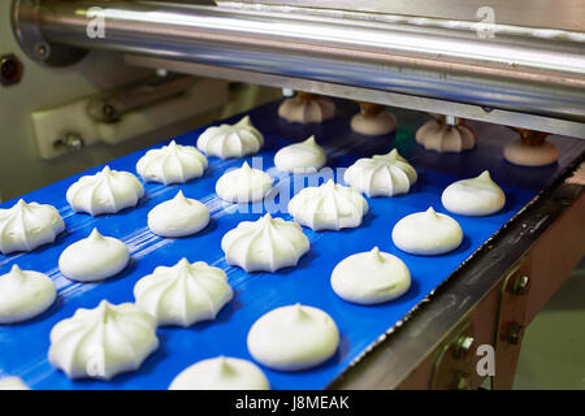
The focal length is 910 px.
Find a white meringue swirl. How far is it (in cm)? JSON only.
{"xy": [103, 341], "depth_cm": 44.7}
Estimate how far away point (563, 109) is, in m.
0.507
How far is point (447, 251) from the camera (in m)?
0.528
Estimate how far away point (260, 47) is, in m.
0.606
